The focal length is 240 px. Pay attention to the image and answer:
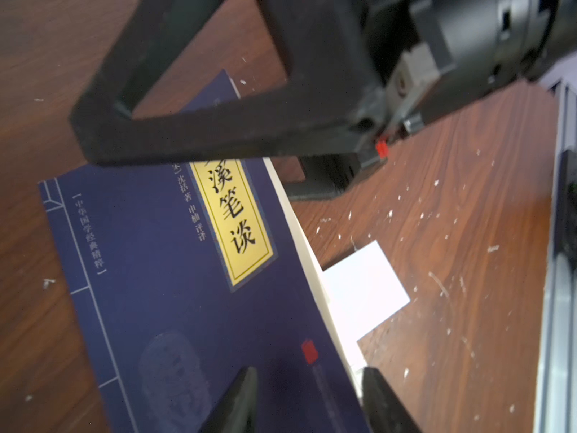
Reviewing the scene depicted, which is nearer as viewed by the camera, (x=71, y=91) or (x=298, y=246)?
(x=298, y=246)

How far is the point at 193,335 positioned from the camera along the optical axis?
128 mm

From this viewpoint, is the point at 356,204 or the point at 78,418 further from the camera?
the point at 356,204

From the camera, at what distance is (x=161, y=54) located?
0.08 metres

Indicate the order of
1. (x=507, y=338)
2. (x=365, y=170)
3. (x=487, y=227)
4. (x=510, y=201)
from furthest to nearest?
(x=510, y=201) → (x=487, y=227) → (x=507, y=338) → (x=365, y=170)

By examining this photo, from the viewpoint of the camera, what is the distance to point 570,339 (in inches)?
8.88

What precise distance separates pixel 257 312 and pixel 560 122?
595mm

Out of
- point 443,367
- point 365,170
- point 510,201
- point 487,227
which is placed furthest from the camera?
point 510,201

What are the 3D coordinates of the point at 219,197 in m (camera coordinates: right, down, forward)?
(-0.036, -0.009, 0.134)

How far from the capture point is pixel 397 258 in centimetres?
20.6

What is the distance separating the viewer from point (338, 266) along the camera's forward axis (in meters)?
0.19

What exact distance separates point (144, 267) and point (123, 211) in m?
0.04

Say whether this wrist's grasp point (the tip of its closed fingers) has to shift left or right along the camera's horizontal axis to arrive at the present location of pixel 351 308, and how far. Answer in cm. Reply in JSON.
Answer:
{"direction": "right", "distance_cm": 4.0}

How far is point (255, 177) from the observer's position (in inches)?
4.91

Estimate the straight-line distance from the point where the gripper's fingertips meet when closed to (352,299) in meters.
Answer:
0.10

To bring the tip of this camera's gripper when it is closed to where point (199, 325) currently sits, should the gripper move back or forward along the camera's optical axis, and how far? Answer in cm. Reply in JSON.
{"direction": "forward", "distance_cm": 3.6}

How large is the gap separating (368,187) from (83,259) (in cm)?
21.5

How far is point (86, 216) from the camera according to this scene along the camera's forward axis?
16.1 centimetres

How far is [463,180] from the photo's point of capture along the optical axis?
0.27 meters

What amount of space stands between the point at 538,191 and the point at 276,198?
15.43 inches

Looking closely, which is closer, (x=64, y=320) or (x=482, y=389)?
(x=64, y=320)

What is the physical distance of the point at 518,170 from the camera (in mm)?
305

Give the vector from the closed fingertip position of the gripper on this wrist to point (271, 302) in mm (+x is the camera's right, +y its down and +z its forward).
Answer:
(-17, -18, 21)

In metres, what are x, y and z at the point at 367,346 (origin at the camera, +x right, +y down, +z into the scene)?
(0.059, 0.091, 0.172)

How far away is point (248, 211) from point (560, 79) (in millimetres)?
697

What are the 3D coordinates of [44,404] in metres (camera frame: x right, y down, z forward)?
(-0.121, 0.088, 0.127)

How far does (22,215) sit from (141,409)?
12.5cm
